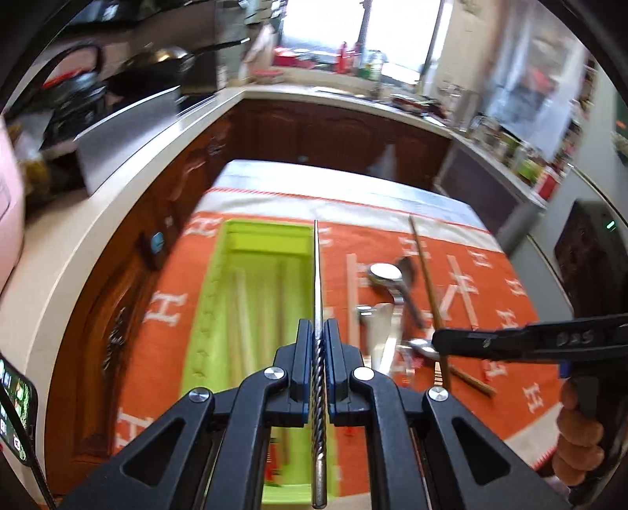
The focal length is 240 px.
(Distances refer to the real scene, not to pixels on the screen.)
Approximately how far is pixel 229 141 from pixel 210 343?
0.877 metres

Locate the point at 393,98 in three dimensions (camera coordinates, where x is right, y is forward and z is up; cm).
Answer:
(46.5, 109.1, 96.8)

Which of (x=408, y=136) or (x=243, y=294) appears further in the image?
(x=408, y=136)

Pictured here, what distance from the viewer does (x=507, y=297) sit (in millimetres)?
353

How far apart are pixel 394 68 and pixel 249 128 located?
118.6cm

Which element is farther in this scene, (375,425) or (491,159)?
(491,159)

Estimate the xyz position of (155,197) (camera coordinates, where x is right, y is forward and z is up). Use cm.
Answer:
(-28.8, 36.2, 12.6)

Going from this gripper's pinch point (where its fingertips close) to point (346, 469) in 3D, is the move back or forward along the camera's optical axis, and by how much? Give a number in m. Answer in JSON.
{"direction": "forward", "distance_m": 0.031}

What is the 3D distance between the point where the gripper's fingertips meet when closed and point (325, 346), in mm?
31

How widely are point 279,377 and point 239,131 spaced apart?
1.176 metres

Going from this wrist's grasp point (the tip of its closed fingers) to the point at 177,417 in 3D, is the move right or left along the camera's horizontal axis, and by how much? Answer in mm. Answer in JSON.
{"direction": "left", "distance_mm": 40}

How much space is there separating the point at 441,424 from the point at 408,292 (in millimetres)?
260

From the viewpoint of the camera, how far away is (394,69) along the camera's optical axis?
3.984ft

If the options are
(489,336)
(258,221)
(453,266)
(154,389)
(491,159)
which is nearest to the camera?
(489,336)

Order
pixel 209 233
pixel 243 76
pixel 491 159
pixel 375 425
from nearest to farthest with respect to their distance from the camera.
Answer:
1. pixel 375 425
2. pixel 209 233
3. pixel 491 159
4. pixel 243 76

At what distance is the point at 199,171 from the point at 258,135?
21.85 inches

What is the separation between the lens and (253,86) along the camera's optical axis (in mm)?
970

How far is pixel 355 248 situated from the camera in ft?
1.193

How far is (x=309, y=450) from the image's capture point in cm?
17.1

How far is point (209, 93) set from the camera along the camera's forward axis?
72.0cm

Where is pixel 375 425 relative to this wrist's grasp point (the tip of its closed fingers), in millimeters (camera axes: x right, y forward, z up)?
(18, -74, -11)

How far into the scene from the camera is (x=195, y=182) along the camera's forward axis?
0.568m

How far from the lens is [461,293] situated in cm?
33.8

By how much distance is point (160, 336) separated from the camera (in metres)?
0.218

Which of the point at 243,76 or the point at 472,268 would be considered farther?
the point at 243,76

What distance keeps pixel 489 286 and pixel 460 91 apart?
124.9 centimetres

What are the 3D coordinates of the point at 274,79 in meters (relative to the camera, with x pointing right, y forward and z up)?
(-0.211, 1.046, 1.050)
